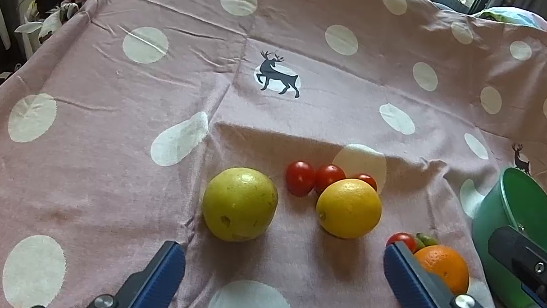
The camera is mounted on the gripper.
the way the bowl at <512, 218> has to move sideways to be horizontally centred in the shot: left.
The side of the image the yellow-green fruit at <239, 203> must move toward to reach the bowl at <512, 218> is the right.
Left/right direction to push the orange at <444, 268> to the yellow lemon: left.
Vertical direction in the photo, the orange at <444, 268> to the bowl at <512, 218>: up.
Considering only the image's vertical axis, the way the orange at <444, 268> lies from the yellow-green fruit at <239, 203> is down.
